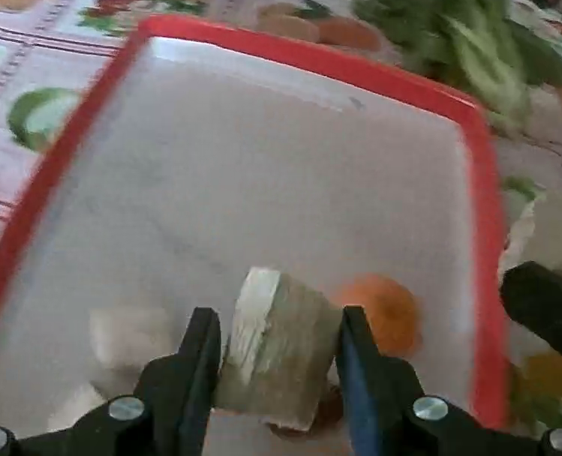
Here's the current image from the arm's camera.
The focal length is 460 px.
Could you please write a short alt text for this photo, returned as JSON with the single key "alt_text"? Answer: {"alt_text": "Dark gripper fingers holding a pale chunk above a red-rimmed tray on a patterned tablecloth"}
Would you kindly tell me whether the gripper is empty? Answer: No, it isn't empty.
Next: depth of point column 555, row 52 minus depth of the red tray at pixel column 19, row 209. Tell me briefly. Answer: The gap is 0.180 m.
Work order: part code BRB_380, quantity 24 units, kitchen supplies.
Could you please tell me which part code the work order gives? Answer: The part code on the work order is BRB_380.
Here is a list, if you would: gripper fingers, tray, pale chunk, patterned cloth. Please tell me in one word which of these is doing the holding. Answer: Fingers
